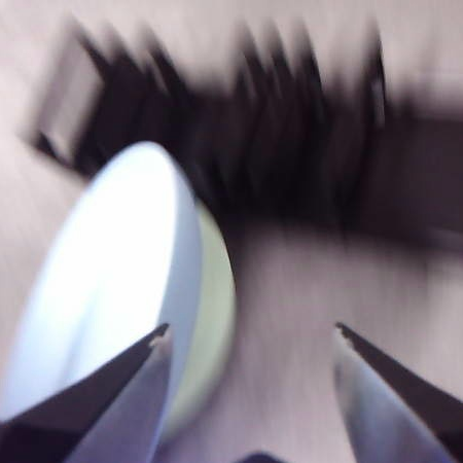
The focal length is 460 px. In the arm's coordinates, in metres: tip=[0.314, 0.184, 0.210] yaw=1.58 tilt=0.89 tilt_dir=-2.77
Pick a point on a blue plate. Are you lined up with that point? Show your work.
Blue plate: at (112, 310)
Spot straight below the gripper: (377, 408)
Gap right in the image ≈ -0.134 m
Gap up in the image ≈ 0.051 m
Image right, in the arm's axes = (cos(yaw), sin(yaw)) = (cos(1.58), sin(1.58)) = (-0.009, 1.000)
Image up, in the arm's axes = (-sin(yaw), cos(yaw)) = (-1.000, -0.009)
Move = gap right × image right + gap up × image up = -0.134 × (-0.009, 1.000) + 0.051 × (-1.000, -0.009) = (-0.050, -0.134) m
Goal = tip + move = (0.314, 0.184) + (-0.050, -0.134) = (0.264, 0.050) m
Distance to move = √((-0.050)² + (-0.134)²) = 0.143 m
Lined up (within 0.02 m)? 0.143 ≥ 0.02, so no
